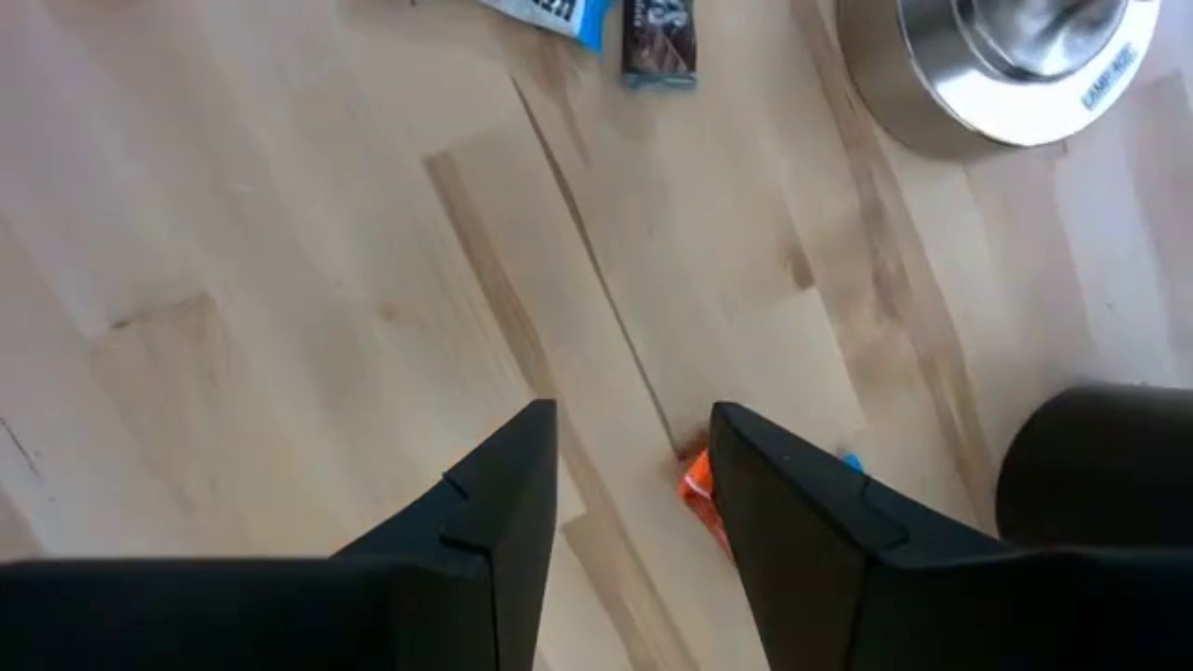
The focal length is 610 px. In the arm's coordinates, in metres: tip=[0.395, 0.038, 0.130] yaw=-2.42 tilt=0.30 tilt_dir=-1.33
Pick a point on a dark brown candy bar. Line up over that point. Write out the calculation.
Dark brown candy bar: at (644, 53)
Where the gripper would land: (572, 346)
Error right in the image ≈ 0.025 m
Error up in the image ≈ 0.110 m
Image right, in the arm's axes = (cos(yaw), sin(yaw)) = (cos(-2.42), sin(-2.42)) = (-0.751, -0.661)
Image up, in the arm's axes = (-sin(yaw), cos(yaw)) = (0.661, -0.751)
Move = error right × image right + error up × image up = 0.025 × (-0.751, -0.661) + 0.110 × (0.661, -0.751) = (0.054, -0.099) m
Goal = tip + move = (0.395, 0.038) + (0.054, -0.099) = (0.449, -0.061) m
Length of the move = √(0.054² + (-0.099)²) = 0.113 m
Lined up to begin with (within 0.02 m)? 0.113 ≥ 0.02, so no
